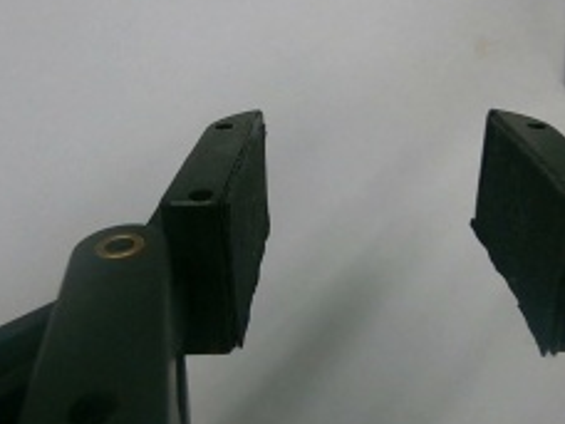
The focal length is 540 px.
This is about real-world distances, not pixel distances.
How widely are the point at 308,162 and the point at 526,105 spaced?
0.243 feet

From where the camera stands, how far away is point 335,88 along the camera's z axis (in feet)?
0.54

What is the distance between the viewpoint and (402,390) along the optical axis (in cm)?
13.0

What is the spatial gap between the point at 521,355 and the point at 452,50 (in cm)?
9.8

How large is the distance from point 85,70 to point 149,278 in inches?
4.56

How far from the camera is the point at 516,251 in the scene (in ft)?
0.30

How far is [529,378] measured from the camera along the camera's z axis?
131 mm

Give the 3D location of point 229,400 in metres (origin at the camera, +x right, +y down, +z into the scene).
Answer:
(-0.012, 0.043, 0.129)

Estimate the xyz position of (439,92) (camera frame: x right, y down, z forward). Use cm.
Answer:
(5.0, -3.8, 16.5)

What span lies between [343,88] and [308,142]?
0.02 m

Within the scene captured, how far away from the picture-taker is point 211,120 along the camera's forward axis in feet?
0.53

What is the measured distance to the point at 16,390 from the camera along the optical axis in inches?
2.73

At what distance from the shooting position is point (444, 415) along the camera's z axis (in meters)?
0.13

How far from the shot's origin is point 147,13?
6.91 inches

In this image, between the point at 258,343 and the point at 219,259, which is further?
the point at 258,343

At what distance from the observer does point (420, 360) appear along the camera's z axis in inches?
5.22

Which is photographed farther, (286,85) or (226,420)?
(286,85)

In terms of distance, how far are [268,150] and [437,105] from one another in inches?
2.16

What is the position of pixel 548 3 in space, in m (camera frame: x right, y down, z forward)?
(0.097, -0.076, 0.182)

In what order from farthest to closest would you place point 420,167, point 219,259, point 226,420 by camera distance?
point 420,167 > point 226,420 > point 219,259

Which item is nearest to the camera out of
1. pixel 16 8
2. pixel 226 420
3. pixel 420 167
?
pixel 226 420

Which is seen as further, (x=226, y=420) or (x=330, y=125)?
(x=330, y=125)

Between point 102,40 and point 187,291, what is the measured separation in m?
0.12
